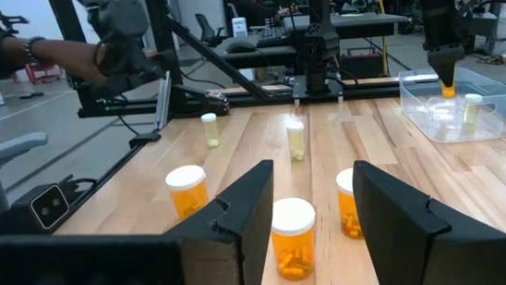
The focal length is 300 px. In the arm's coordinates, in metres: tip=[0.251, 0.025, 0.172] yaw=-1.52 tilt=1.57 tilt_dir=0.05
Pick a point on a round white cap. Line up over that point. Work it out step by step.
Round white cap: at (344, 177)
Spot straight below the gripper: below the picture
Offset right in the picture ≈ 0.038 m
Offset up in the picture ≈ 0.177 m
Picture right, in the arm's axes = (cos(yaw), sin(yaw)) = (cos(-1.52), sin(-1.52)) = (0.051, -0.999)
Picture up, in the arm's axes = (-sin(yaw), cos(yaw)) = (0.999, 0.051)
Move = offset right × picture right + offset up × picture up = 0.038 × (0.051, -0.999) + 0.177 × (0.999, 0.051) = (0.179, -0.029) m
Goal = tip + move = (0.251, 0.025) + (0.179, -0.029) = (0.430, -0.004) m
Distance to move = √(0.179² + (-0.029)²) = 0.181 m
Lined up to begin with (within 0.02 m)? 0.181 ≥ 0.02, so no
